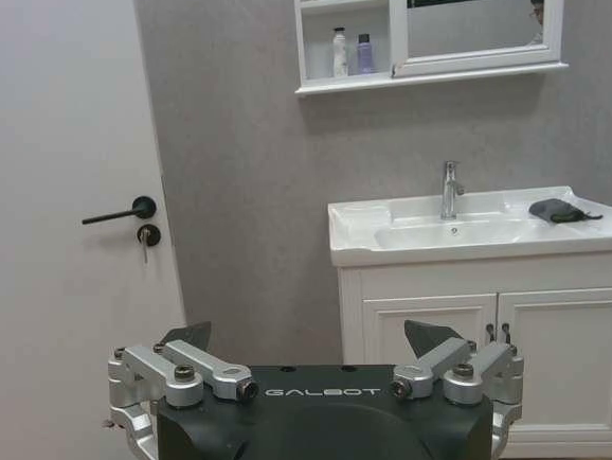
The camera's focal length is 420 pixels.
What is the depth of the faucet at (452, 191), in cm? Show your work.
Real size ≈ 18.2 cm
Edges: (451, 219), (455, 161)
Size in the image = sqrt((455 - 451)^2 + (219 - 161)^2) = 58 px
Depth = focal length * real size / size in the image = 420 * 18.2 / 58 = 131.8 cm
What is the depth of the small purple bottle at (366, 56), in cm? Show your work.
Real size ≈ 11.3 cm
Edges: (366, 34), (366, 73)
Size in the image = 73 - 34 = 39 px
Depth = focal length * real size / size in the image = 420 * 11.3 / 39 = 121.7 cm
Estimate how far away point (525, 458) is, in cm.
117.1
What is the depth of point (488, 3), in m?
1.148
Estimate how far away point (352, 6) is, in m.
1.194
